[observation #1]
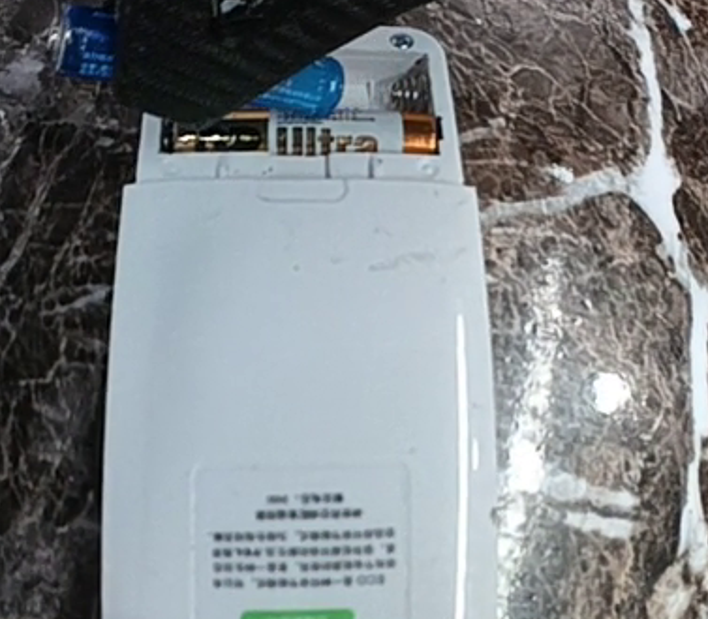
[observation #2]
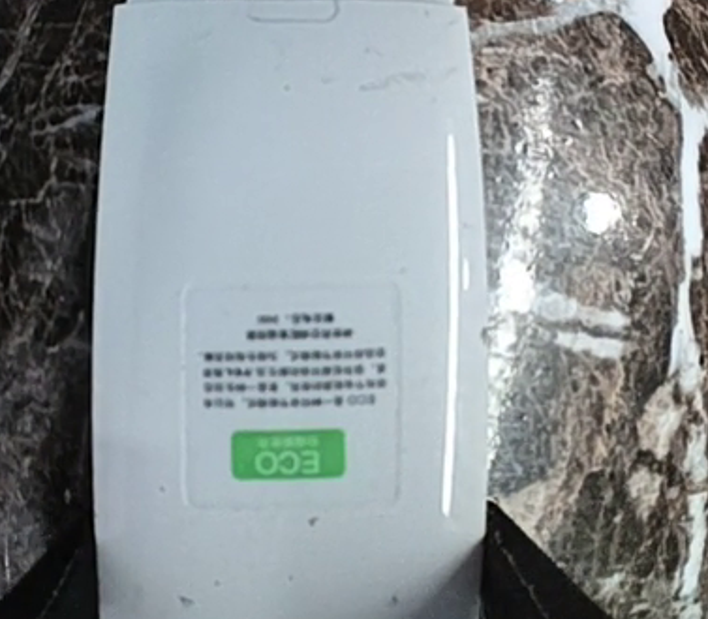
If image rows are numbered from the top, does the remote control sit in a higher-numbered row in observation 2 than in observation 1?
No
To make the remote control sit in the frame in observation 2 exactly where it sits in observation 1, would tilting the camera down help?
No
